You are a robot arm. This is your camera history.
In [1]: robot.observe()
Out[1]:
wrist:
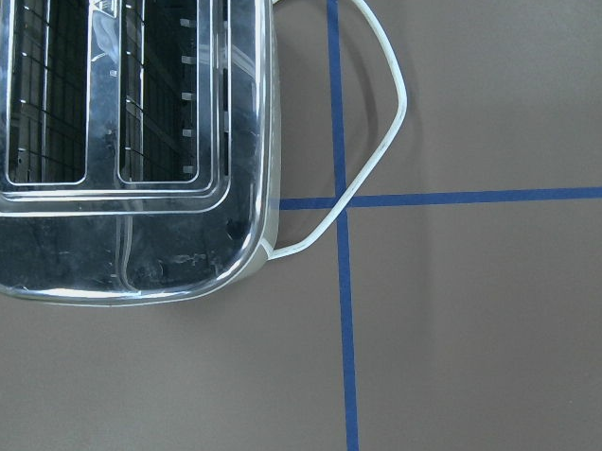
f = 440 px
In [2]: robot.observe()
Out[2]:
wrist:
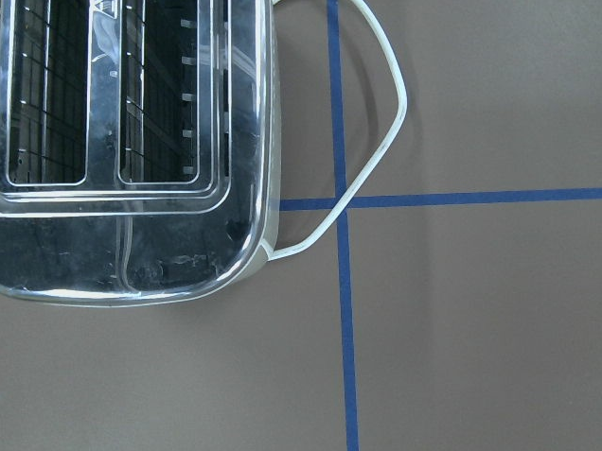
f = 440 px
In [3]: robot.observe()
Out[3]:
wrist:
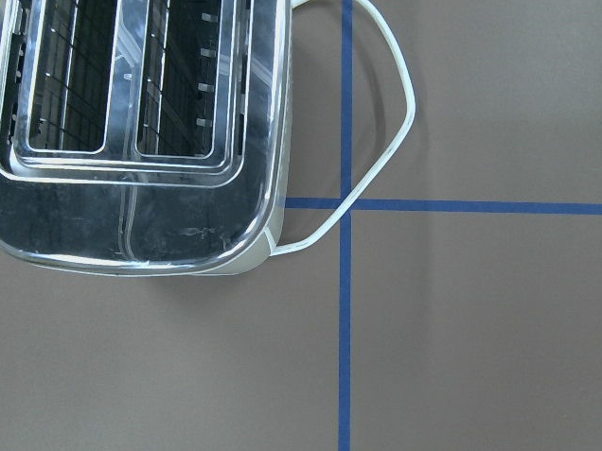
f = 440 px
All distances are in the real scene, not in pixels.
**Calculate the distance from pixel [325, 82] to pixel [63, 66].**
23.3 centimeters

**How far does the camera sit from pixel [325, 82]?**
41.6 centimeters

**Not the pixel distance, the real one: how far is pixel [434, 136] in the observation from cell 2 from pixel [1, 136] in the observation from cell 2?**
32.8 centimeters

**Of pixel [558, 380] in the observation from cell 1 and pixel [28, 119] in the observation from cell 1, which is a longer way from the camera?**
pixel [558, 380] in the observation from cell 1

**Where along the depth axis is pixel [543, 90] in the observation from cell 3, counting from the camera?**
41.5 centimeters

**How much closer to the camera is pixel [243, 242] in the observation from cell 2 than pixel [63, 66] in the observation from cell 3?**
4.1 centimeters

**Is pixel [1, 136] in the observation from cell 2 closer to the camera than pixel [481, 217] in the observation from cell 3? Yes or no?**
yes

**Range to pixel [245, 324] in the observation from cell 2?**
38.9 centimeters

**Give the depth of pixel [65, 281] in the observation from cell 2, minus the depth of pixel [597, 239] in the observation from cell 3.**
-19.1 centimeters

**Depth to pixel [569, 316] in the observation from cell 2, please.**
38.8 centimeters

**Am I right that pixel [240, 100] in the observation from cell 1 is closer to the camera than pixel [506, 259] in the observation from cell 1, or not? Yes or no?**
yes

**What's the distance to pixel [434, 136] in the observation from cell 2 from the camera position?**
40.0 centimeters

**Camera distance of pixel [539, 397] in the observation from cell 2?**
38.3 centimeters

